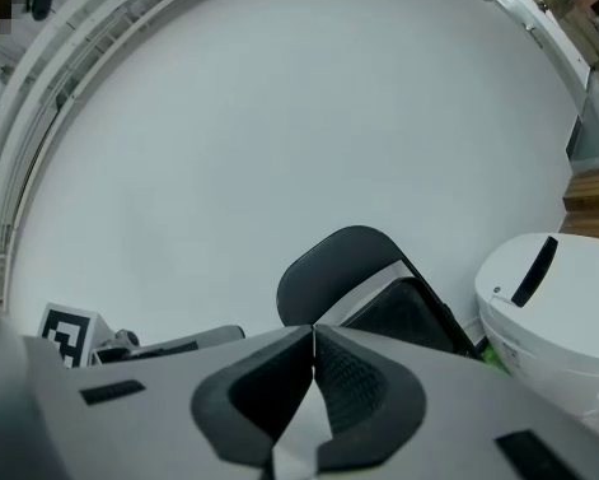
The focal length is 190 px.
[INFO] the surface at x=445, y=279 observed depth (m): 0.642
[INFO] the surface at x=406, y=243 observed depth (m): 0.646
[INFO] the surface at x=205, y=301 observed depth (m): 0.702
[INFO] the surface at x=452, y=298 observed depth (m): 0.644
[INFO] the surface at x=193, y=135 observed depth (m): 0.675
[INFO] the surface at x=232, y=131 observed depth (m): 0.665
